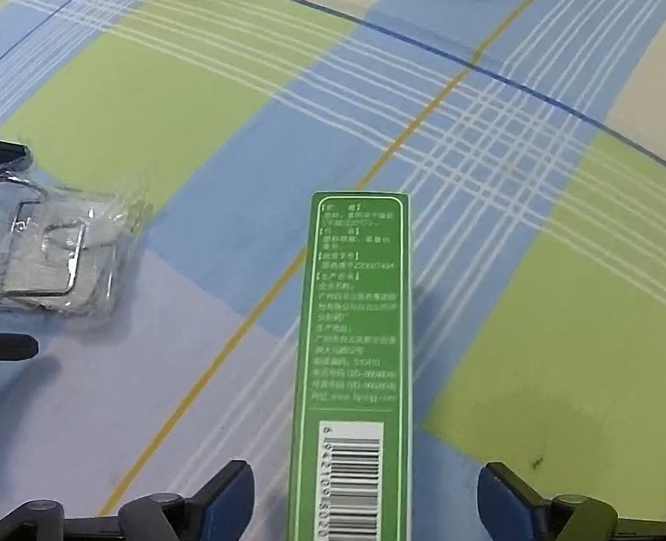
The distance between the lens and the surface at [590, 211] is 23.8 centimetres.
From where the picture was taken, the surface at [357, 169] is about 25.7 centimetres away.
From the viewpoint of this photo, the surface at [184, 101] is 29.0 centimetres away.
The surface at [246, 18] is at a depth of 32.0 centimetres.
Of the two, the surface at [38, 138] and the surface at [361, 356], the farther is the surface at [38, 138].
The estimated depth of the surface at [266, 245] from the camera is 24.2 centimetres.
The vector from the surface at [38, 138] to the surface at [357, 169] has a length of 19.4 centimetres.
